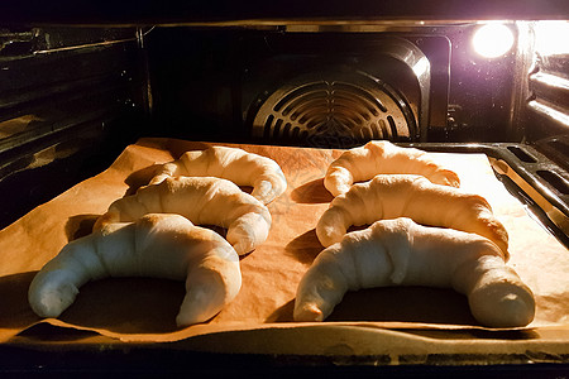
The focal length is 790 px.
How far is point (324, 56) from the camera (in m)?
0.800
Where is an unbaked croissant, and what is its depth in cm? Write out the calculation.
Position in the image: (417, 267)
Edges: (311, 267), (531, 292)
Size in pixels = √((531 - 311)² + (292 - 267)²) = 221 px
True size ≈ 16.6 cm
Depth = focal length × true size / size in pixels = 790 × 16.6 / 221 = 59.3 cm
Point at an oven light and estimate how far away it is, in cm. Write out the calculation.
Position in the image: (492, 39)
Edges: (472, 43), (512, 36)
Size in pixels = √((512 - 472)² + (43 - 36)²) = 41 px
True size ≈ 4.1 cm
Depth = focal length × true size / size in pixels = 790 × 4.1 / 41 = 79.0 cm
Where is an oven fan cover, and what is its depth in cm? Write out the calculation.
Position in the image: (334, 113)
Edges: (256, 113), (412, 111)
Size in pixels = √((412 - 256)² + (113 - 111)²) = 156 px
True size ≈ 16.3 cm
Depth = focal length × true size / size in pixels = 790 × 16.3 / 156 = 82.5 cm
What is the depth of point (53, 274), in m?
0.591
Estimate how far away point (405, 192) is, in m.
0.681
